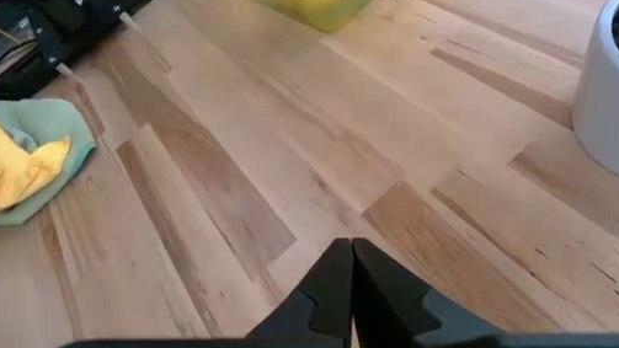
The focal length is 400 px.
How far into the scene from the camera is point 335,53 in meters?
0.370

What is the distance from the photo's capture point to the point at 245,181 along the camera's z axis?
329 mm

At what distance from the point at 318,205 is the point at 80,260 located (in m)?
0.223

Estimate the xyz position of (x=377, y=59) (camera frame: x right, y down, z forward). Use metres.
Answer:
(0.059, -0.099, 0.346)

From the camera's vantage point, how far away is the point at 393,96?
0.319 m

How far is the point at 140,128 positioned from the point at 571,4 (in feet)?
1.314

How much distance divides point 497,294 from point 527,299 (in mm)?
15

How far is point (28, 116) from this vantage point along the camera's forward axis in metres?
0.466

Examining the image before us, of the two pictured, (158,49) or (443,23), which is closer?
(443,23)

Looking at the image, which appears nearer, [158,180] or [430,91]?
[430,91]

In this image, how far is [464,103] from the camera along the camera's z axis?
0.956ft

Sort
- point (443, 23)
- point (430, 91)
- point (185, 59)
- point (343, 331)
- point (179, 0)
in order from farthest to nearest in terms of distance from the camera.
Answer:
point (179, 0) → point (185, 59) → point (443, 23) → point (430, 91) → point (343, 331)

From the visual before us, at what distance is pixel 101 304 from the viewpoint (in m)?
0.317

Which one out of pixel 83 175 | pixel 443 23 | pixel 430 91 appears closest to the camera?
pixel 430 91

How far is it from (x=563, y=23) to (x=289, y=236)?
25.7 centimetres

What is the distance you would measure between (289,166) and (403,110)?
3.89 inches

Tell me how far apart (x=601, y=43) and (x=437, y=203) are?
122 millimetres

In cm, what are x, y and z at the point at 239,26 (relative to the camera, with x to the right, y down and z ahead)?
(-7.8, -16.3, 44.8)

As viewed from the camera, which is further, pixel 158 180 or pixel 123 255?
pixel 158 180

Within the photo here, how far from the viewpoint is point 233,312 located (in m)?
0.272

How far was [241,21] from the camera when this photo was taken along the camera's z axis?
452mm

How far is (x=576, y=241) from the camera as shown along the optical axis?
218mm

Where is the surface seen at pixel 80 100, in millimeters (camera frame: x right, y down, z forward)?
(-279, -90, 490)
